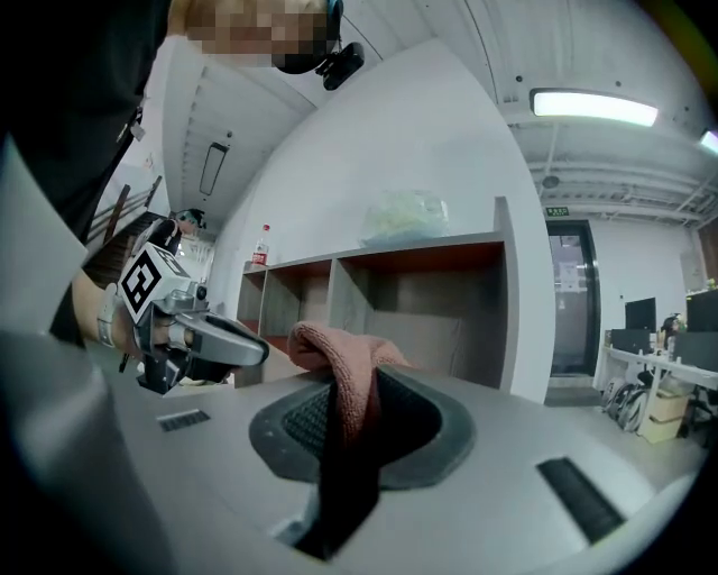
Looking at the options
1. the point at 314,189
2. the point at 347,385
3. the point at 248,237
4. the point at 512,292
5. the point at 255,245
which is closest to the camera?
the point at 347,385

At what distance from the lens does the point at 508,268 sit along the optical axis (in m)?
0.140

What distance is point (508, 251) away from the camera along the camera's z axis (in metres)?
0.142

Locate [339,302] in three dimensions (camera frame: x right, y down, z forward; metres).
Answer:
(-0.041, 0.033, 0.297)

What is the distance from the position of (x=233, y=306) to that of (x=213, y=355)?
4.675 feet

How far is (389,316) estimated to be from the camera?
0.364m

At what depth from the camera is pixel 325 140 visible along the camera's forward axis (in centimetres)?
73.4

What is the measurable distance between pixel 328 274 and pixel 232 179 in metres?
3.044

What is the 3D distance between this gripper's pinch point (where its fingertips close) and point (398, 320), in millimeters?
258

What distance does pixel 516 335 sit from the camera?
0.127 meters

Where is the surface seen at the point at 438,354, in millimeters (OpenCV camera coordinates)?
(140, 131, 288)

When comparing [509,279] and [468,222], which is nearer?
[509,279]

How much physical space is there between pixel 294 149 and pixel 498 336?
5.135ft

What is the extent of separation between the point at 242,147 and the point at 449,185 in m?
2.573

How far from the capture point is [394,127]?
450 mm

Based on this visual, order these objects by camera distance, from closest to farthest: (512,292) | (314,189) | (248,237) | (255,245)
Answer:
(512,292) → (314,189) → (255,245) → (248,237)

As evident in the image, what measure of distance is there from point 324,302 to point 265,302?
185 millimetres

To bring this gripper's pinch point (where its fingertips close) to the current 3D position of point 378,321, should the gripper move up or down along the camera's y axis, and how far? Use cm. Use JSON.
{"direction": "down", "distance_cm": 3.2}

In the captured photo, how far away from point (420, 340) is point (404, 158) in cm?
47.0

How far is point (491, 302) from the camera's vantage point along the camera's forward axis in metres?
0.246

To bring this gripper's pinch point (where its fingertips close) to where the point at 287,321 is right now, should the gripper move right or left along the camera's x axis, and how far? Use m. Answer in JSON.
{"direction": "left", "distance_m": 0.243}

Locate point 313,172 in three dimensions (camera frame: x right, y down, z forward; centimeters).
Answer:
(-23.8, -54.3, 71.8)

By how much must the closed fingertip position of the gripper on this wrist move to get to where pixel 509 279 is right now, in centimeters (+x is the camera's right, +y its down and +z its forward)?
(15.5, -5.8, 3.2)

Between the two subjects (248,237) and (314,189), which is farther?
(248,237)

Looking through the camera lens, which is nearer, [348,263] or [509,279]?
[509,279]

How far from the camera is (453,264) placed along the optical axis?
0.251 meters

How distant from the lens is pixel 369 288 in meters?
0.367
